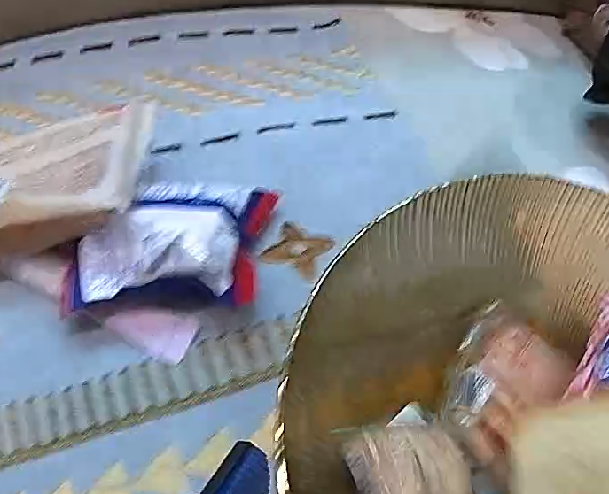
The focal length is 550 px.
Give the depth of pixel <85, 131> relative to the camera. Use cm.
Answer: about 28.3 cm
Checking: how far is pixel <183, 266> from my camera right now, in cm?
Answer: about 24.9 cm
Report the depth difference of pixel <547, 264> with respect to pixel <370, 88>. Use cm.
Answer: about -13.7 cm
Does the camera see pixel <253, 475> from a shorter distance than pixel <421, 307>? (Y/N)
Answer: Y
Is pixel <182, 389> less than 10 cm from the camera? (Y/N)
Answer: N
